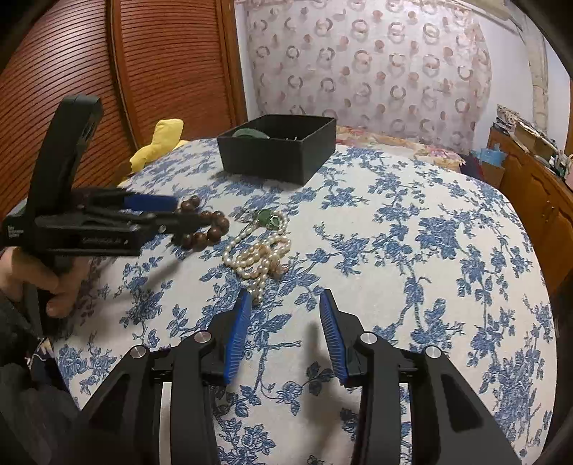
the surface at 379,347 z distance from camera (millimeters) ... 69
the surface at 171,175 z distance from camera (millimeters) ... 330
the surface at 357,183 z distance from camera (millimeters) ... 253
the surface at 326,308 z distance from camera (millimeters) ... 104
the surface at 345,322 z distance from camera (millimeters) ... 89
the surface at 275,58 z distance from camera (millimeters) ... 1606
